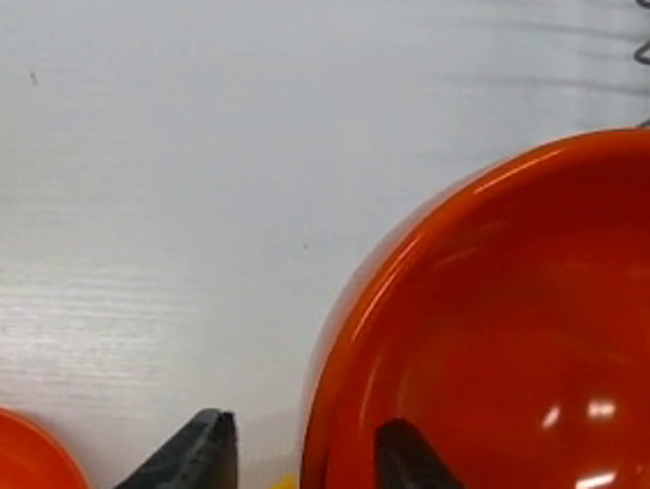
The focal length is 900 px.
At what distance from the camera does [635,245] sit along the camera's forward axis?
172 millimetres

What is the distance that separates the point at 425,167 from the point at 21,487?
0.242m

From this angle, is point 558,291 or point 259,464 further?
point 259,464

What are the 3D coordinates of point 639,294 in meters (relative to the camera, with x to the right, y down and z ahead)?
(0.063, 0.010, 0.178)

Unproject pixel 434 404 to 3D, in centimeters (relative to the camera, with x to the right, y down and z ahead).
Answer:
(2.2, 3.2, 17.8)

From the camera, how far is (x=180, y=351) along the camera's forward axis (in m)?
0.424

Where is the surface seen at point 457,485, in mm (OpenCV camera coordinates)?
(16, 29, 104)

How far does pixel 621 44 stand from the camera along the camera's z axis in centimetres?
48.7

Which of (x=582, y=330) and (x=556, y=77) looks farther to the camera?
(x=556, y=77)

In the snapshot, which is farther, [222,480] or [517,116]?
[517,116]

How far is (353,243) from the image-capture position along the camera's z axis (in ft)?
1.461

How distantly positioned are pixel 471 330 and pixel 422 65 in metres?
0.308

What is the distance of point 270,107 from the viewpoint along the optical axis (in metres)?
0.451

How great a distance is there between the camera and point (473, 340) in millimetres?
179

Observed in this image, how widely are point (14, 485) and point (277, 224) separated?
16.8 cm

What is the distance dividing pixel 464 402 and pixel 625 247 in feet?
0.143

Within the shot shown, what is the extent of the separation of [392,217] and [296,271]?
56mm

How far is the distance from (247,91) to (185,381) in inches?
5.68

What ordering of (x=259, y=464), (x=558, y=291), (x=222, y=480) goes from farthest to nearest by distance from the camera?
(x=259, y=464) > (x=558, y=291) > (x=222, y=480)

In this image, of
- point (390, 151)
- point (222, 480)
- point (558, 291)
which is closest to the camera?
point (222, 480)

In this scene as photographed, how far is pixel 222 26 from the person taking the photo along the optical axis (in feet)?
1.487

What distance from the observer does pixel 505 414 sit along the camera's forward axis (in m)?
0.182

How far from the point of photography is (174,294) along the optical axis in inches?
16.84
